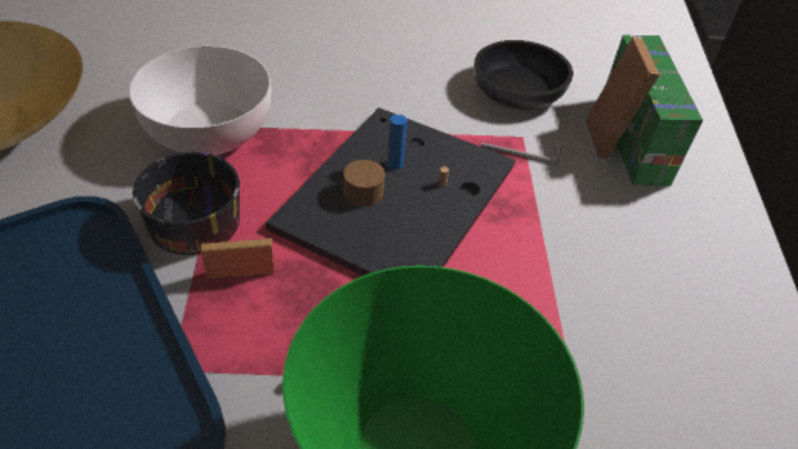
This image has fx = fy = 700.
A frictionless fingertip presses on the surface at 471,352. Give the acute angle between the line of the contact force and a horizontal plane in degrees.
Roughly 29°
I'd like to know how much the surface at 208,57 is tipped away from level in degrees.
Roughly 84°
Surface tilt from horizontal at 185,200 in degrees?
Roughly 0°
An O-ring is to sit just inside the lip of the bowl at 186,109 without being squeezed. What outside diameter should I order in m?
Roughly 0.12 metres
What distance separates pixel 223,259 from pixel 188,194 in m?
Roughly 0.10 metres
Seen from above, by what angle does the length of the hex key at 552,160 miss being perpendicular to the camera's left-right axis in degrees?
Roughly 78°
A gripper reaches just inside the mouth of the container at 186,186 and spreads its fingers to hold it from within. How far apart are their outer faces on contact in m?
Roughly 0.08 metres
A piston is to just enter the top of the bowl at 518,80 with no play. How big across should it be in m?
Roughly 0.09 metres
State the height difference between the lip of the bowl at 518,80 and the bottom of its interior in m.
Roughly 0.02 metres
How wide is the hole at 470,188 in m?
Roughly 0.02 metres
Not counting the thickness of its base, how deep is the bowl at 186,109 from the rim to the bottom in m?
Roughly 0.05 metres
